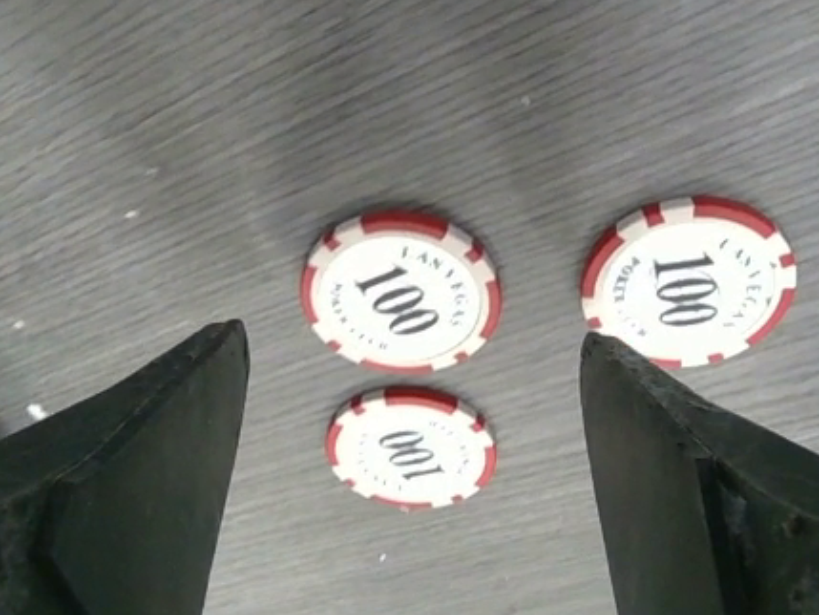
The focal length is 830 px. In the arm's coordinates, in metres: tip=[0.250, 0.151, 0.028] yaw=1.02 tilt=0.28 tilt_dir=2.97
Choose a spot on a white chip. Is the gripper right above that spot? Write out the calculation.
White chip: at (399, 279)
Spot straight below the gripper: (419, 291)
Gap right in the picture ≈ -0.004 m
Gap up in the picture ≈ 0.002 m
Picture right, in the arm's axes = (cos(yaw), sin(yaw)) = (cos(1.02), sin(1.02)) = (0.523, 0.852)
Picture up, in the arm's axes = (-sin(yaw), cos(yaw)) = (-0.852, 0.523)
Move = gap right · picture right + gap up · picture up = -0.004 · (0.523, 0.852) + 0.002 · (-0.852, 0.523) = (-0.004, -0.002) m
Goal = tip + move = (0.250, 0.151) + (-0.004, -0.002) = (0.246, 0.149) m
Distance to move = √((-0.004)² + (-0.002)²) = 0.004 m
Lined up (within 0.02 m)? 0.004 < 0.02, so yes
